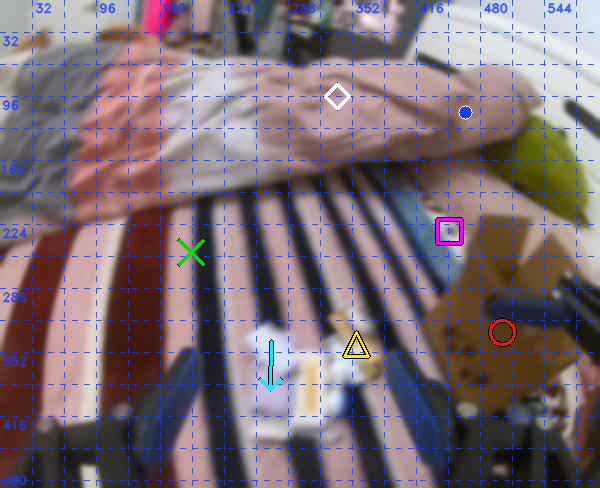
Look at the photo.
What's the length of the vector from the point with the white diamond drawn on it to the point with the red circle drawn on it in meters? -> 0.452 m.
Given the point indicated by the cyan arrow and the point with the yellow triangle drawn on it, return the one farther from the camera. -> The point with the yellow triangle drawn on it.
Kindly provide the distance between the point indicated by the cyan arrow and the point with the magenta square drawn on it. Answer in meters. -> 0.458 m.
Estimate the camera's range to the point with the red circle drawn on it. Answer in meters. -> 0.222 m.
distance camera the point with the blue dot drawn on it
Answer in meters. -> 0.513 m.
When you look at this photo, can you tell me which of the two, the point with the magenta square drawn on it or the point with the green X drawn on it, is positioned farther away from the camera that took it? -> The point with the magenta square drawn on it.
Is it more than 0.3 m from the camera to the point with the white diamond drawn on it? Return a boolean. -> True
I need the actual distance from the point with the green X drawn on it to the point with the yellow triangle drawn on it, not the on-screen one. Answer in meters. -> 0.234 m.
